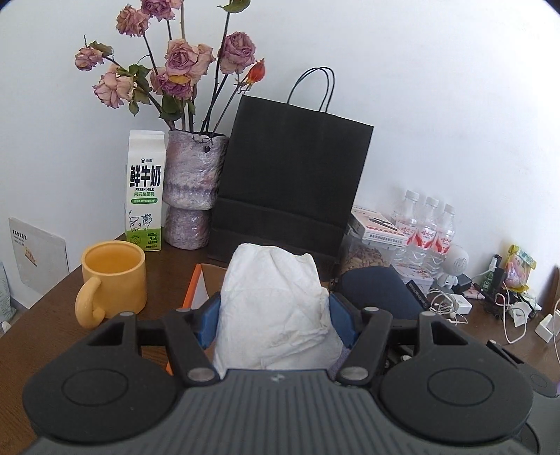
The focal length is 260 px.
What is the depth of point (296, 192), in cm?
48.5
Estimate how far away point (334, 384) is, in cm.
5.5
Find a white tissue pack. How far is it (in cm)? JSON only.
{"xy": [273, 308], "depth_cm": 13.0}
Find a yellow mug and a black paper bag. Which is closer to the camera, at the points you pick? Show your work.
Yellow mug: pixel (114, 280), depth ≈ 27.6 cm
Black paper bag: pixel (291, 175), depth ≈ 47.6 cm
Depths: 27.6 < 47.6
Answer: yellow mug
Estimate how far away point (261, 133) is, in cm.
45.5
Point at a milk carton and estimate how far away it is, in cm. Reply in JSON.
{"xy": [144, 191], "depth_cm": 43.5}
